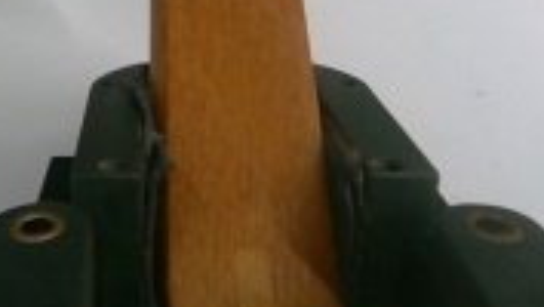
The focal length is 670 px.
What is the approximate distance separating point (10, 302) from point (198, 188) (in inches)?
1.20

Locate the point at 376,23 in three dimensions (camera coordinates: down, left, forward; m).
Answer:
(-0.068, -0.053, 0.352)

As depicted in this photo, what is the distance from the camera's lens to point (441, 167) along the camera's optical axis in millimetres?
325

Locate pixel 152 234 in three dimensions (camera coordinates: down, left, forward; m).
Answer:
(0.010, 0.015, 0.081)

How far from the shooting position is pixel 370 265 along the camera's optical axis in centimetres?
8.3

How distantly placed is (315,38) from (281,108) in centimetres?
24.4

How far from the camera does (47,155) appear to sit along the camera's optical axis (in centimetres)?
24.9

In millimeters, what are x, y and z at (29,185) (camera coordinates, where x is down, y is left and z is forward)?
(12, 90, 241)

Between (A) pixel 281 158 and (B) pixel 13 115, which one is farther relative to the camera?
(B) pixel 13 115

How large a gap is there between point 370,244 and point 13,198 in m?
0.187

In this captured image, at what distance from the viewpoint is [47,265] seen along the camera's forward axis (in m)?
0.064

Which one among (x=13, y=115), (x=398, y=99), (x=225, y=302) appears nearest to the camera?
(x=225, y=302)

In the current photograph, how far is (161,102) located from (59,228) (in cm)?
2.6

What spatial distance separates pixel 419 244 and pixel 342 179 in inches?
0.47

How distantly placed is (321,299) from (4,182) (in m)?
0.186

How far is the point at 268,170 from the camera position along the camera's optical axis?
87mm

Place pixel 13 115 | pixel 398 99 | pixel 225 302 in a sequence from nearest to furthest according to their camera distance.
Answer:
pixel 225 302, pixel 13 115, pixel 398 99

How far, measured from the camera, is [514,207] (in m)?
0.333

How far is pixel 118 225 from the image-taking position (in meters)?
0.076

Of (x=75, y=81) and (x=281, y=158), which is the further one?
(x=75, y=81)

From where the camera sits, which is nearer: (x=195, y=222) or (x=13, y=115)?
(x=195, y=222)

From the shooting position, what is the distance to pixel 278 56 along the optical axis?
94 millimetres

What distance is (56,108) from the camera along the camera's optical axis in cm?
25.8
